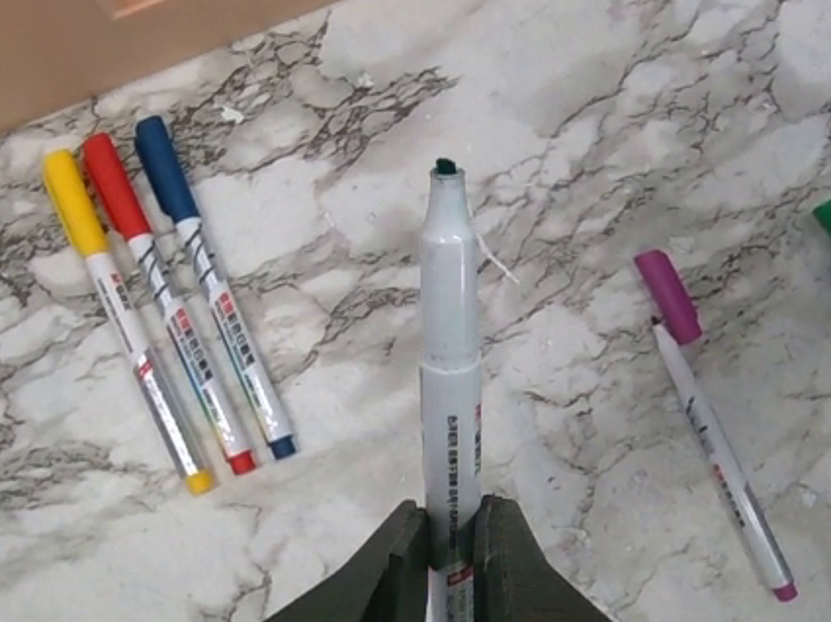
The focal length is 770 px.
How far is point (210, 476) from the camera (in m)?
0.304
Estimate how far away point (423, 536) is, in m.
0.130
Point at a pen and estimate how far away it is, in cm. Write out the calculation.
Pixel: (155, 145)
Edges: (143, 119), (284, 456)
Span in pixels = √((284 − 143)² + (456 − 119)²) = 365 px
True span ≈ 14.0 cm
Distance from the camera = focal length × true span ÷ span in pixels = 770 × 14.0 ÷ 365 = 29.5 cm
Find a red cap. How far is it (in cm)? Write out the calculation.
Pixel: (102, 165)
Edges: (91, 137), (134, 235)
Span in pixels = √((134 − 91)² + (235 − 137)²) = 107 px
True span ≈ 4.1 cm
Distance from the camera = focal length × true span ÷ span in pixels = 770 × 4.1 ÷ 107 = 29.5 cm
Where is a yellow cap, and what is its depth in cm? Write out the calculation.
Pixel: (63, 180)
Edges: (53, 154), (93, 253)
Span in pixels = √((93 − 53)² + (253 − 154)²) = 107 px
True span ≈ 4.0 cm
Distance from the camera = focal length × true span ÷ span in pixels = 770 × 4.0 ÷ 107 = 28.8 cm
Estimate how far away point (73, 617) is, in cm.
29.9
